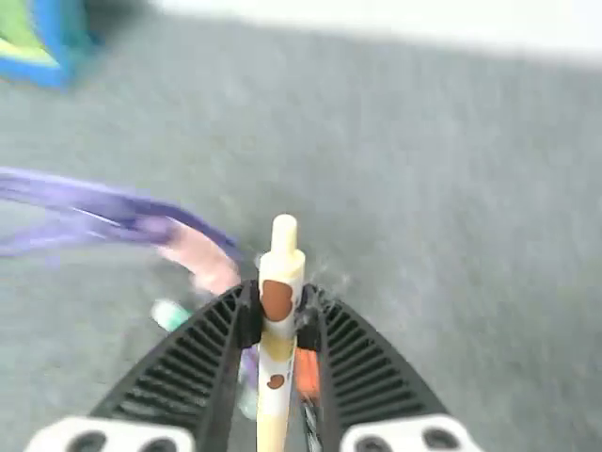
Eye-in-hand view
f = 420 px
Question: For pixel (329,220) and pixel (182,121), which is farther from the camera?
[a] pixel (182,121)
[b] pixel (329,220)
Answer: a

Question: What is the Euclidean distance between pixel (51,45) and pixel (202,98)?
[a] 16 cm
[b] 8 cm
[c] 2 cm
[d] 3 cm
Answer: a

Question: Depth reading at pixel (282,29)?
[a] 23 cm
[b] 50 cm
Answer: b

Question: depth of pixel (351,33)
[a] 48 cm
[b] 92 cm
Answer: a

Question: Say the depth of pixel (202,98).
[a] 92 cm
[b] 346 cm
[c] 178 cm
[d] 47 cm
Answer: d

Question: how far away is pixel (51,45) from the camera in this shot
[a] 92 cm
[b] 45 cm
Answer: b

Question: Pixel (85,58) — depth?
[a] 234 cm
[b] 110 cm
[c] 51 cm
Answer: c

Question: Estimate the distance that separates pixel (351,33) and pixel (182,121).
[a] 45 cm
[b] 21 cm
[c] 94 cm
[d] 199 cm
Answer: b

